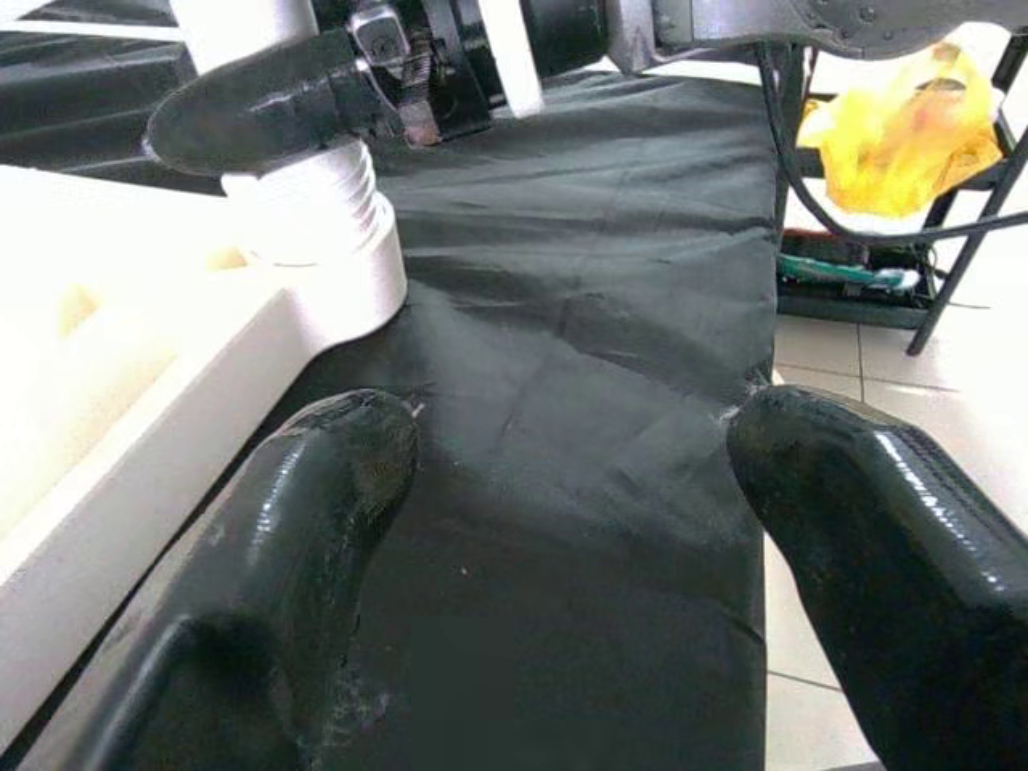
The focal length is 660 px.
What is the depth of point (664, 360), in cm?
24.4
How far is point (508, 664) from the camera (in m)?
0.169
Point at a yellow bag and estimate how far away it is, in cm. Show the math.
Location: (901, 129)
Opposite edges: (878, 77), (934, 200)
Apparent span = sqrt((934 - 878)^2 + (200 - 77)^2) = 135 px
Physical span ≈ 18.0 cm
Depth = focal length * physical span / apparent span = 660 * 18.0 / 135 = 88.0 cm
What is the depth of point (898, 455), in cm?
6.9
